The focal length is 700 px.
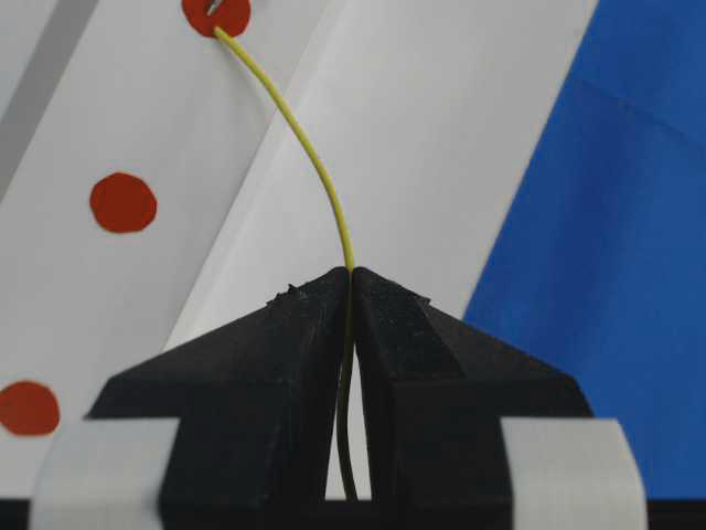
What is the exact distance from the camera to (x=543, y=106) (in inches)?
9.10

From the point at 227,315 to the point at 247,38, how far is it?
0.080 m

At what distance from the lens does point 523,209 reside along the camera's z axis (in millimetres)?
239

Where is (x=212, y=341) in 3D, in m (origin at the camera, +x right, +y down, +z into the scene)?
(-0.017, 0.011, 0.094)

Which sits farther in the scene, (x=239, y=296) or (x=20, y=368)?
(x=239, y=296)

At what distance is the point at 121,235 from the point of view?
0.607 ft

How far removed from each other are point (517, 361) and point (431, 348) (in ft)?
0.040

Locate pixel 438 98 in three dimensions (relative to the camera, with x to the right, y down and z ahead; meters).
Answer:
(0.031, -0.051, 0.220)

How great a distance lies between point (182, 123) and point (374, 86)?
0.062 metres

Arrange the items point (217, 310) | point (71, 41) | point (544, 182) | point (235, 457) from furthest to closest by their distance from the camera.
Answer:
point (544, 182) > point (217, 310) > point (71, 41) > point (235, 457)

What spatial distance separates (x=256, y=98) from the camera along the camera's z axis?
0.625 ft

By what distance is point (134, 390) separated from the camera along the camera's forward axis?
0.242 ft

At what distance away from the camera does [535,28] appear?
0.226m

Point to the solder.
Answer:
[319, 166]

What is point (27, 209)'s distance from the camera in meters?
0.179

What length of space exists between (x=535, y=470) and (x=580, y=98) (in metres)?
0.202

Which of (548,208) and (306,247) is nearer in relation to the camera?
(306,247)

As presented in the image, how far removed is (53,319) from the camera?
183mm
